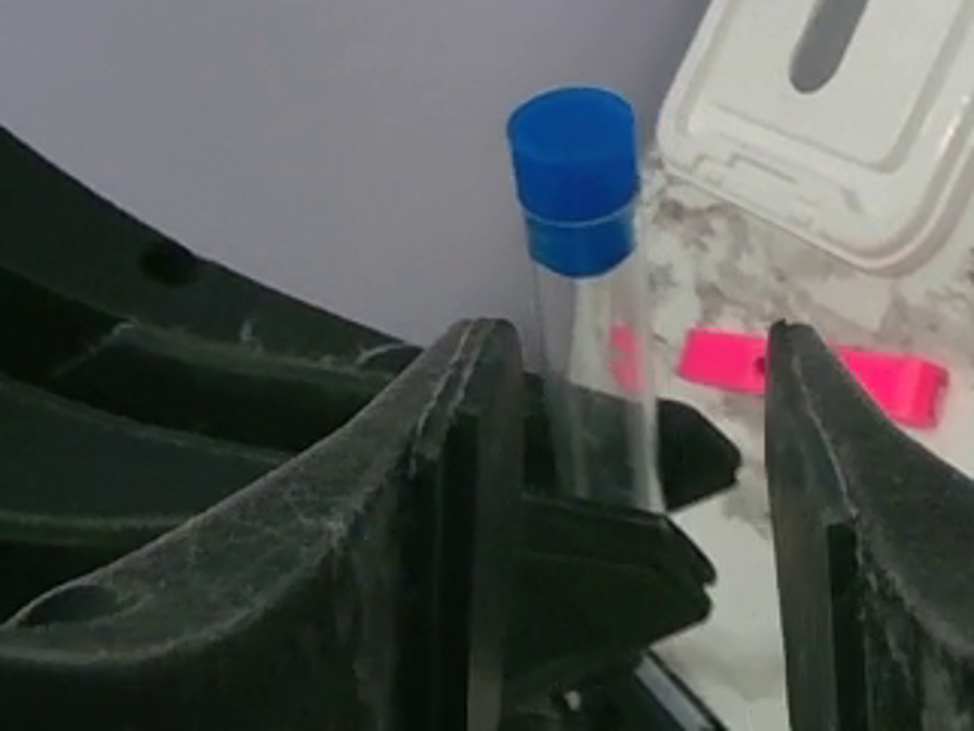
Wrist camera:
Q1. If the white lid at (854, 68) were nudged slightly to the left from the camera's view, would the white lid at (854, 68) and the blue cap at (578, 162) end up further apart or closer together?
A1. closer together

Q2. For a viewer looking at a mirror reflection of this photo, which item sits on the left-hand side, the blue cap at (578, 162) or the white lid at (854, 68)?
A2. the white lid

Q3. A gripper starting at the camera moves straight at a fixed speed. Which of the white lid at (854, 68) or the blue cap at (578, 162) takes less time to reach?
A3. the blue cap

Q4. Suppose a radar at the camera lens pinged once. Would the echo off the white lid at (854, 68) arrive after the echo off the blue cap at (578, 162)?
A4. yes

